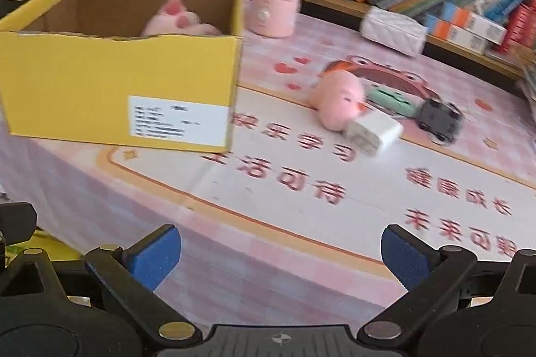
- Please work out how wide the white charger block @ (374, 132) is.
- 4.7 cm
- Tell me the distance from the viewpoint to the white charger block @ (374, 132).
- 35.3 cm
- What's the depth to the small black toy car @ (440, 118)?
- 40.9 cm
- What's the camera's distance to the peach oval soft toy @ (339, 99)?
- 36.8 cm
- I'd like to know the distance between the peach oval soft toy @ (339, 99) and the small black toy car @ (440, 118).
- 14.6 cm
